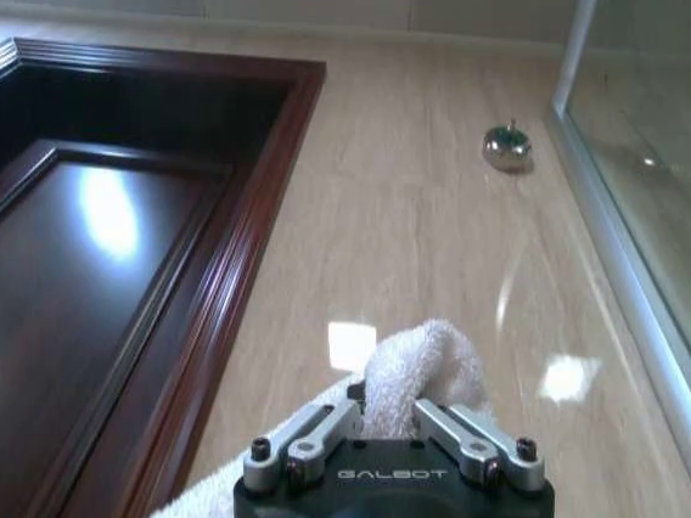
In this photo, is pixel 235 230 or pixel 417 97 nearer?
pixel 235 230

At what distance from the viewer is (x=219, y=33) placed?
3.627 feet

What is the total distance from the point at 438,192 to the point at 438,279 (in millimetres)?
175

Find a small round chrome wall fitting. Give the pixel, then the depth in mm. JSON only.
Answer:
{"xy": [506, 146], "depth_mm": 714}

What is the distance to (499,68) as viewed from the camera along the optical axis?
977mm

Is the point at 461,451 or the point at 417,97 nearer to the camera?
the point at 461,451

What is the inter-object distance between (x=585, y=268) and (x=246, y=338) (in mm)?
456

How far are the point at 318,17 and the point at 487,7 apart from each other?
44.9cm

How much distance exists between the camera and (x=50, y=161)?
0.929 m

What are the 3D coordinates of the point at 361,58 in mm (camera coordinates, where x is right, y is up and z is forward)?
(43, 381, 1004)

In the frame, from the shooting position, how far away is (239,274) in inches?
20.89

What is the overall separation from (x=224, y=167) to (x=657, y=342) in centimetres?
81.5

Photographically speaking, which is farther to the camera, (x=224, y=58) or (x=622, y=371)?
(x=224, y=58)

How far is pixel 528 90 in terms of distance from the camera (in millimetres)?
907

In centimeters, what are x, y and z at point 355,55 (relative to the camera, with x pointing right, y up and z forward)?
(2.8, 39.3, 101.8)

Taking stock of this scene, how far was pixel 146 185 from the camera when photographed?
2.826 feet

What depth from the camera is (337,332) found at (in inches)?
18.55

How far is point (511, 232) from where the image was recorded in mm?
586

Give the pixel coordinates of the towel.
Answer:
(422,361)
